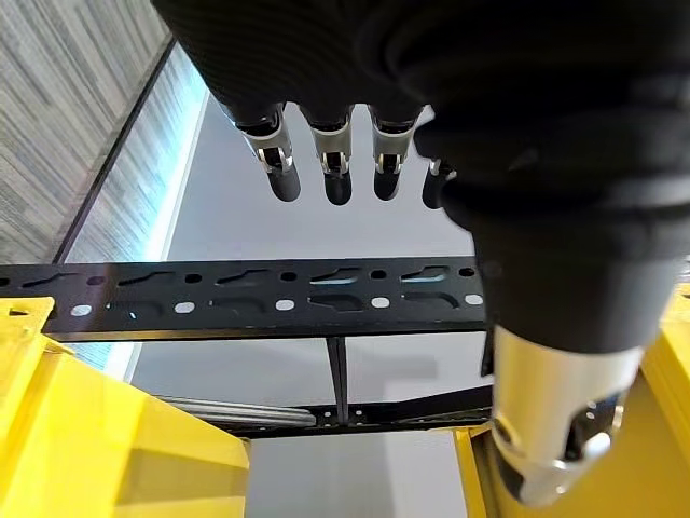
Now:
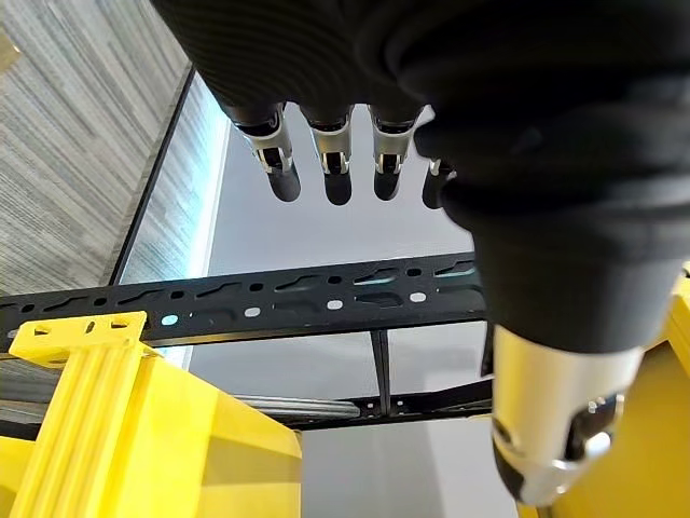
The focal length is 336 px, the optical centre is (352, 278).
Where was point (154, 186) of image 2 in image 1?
[113, 165]
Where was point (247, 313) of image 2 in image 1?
[178, 308]
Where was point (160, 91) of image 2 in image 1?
[129, 65]
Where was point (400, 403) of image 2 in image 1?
[359, 412]
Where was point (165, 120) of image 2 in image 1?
[132, 97]
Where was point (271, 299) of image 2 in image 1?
[209, 294]
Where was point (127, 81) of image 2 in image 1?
[93, 50]
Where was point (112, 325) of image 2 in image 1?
[11, 311]
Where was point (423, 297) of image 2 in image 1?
[386, 302]
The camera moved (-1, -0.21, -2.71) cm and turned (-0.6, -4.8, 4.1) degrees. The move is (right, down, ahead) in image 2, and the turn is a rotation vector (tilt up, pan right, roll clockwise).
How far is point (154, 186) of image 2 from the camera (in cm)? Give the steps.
Match in image 1: (113, 165)
Lens distortion: small
With the camera's turn undone = (113, 165) rotated by (0.6, 4.8, -4.1) degrees = (145, 183)
Parallax in x = 145 − 154 = -9 px, too small to triangulate
Depth ≈ 105.2 cm
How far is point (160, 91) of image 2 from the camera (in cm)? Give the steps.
Match in image 1: (129, 65)
Lens distortion: small
With the camera's turn undone = (129, 65) rotated by (0.6, 4.8, -4.1) degrees = (152, 86)
Parallax in x = 152 − 160 = -8 px, too small to triangulate
Depth ≈ 115.5 cm
